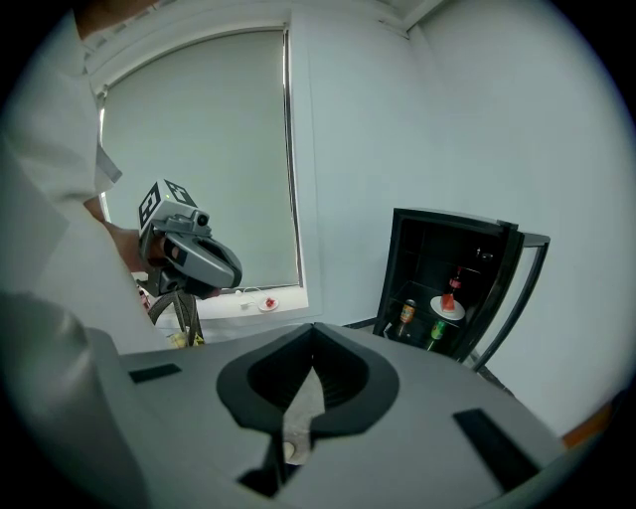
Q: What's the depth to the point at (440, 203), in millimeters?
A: It's roughly 954 mm from the lens.
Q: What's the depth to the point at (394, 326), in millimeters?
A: It's roughly 695 mm from the lens.
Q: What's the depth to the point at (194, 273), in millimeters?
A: It's roughly 139 mm from the lens.
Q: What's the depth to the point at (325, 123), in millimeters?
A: It's roughly 667 mm from the lens.
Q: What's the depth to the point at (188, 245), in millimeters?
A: It's roughly 140 mm from the lens.
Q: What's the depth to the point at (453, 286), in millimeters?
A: It's roughly 513 mm from the lens.
